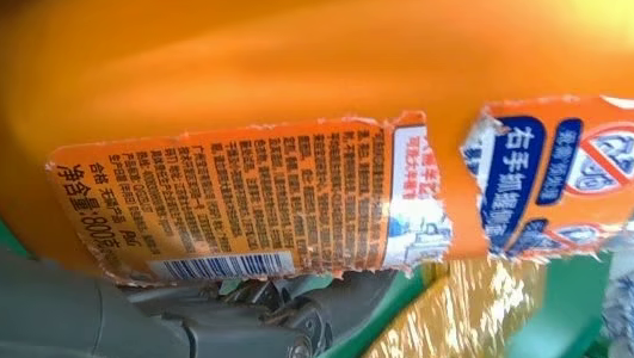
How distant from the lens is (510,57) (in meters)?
0.09

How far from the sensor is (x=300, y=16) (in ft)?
0.29

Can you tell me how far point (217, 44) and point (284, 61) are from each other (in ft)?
0.04

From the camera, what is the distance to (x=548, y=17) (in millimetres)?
89

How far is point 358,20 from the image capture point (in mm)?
88

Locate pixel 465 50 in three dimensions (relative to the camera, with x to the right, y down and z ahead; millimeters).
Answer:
(25, -22, 90)

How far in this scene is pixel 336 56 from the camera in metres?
0.09

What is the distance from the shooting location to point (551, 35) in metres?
0.09

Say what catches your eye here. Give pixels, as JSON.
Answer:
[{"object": "torn printed label", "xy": [260, 204]}]

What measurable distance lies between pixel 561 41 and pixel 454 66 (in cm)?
1.8

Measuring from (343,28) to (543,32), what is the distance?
1.31 inches

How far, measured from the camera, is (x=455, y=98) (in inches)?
3.66

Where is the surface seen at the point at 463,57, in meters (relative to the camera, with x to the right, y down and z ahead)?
(0.025, -0.021, 0.090)

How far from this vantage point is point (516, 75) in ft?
0.30
